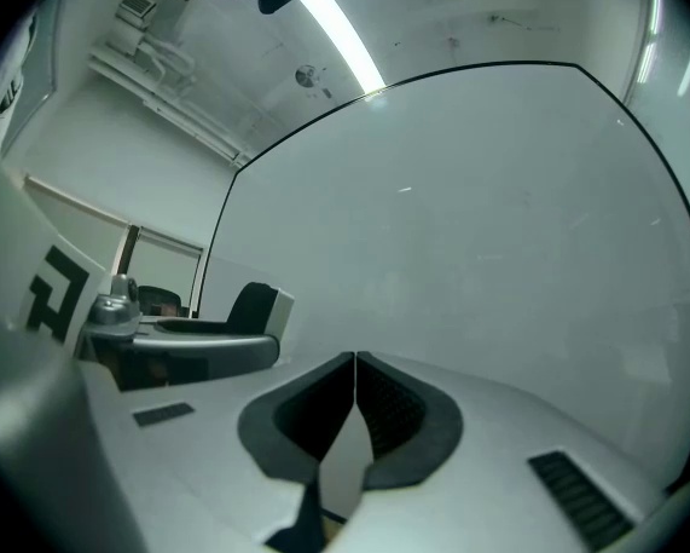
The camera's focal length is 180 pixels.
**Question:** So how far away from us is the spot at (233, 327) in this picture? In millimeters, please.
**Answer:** 147

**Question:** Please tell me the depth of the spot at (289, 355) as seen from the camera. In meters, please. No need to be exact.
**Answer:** 0.27

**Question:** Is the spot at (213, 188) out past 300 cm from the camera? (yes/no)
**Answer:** No

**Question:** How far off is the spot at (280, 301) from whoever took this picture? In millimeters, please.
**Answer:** 148

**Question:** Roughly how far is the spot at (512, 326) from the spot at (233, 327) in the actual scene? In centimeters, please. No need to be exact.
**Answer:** 26

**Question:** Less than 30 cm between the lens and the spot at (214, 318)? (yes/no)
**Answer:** No

